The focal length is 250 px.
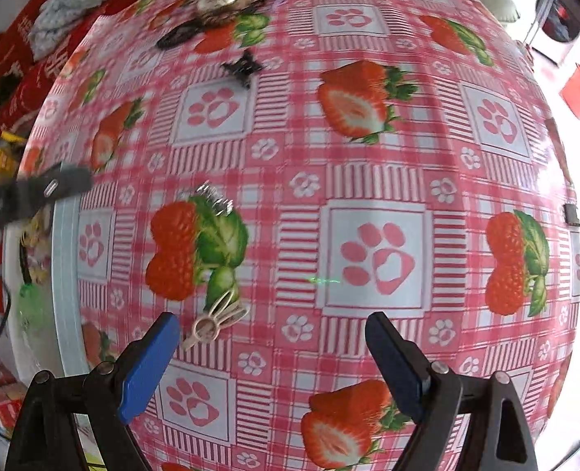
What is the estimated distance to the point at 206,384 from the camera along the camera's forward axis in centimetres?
15.7

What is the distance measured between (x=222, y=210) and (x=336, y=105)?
0.386 ft

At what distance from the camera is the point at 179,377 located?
161mm

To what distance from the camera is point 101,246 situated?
19.1 centimetres

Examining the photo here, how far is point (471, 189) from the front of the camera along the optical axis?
0.15 metres

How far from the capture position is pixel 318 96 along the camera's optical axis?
178 millimetres

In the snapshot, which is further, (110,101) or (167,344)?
(110,101)

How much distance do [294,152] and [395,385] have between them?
154mm

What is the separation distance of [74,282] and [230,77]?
10.16 inches

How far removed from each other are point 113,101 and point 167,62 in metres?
0.08

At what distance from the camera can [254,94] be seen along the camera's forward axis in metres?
0.19

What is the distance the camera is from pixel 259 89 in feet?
0.62

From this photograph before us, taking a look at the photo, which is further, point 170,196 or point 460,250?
point 170,196

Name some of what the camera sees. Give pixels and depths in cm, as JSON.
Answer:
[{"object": "tray", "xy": [67, 279], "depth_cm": 17.8}, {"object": "beige clip", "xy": [216, 318], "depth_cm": 16.1}]

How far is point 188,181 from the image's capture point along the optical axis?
0.603ft

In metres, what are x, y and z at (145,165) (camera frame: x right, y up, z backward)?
(-0.128, 0.065, -0.195)

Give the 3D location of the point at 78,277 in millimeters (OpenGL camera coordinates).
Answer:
(-221, -41, -193)
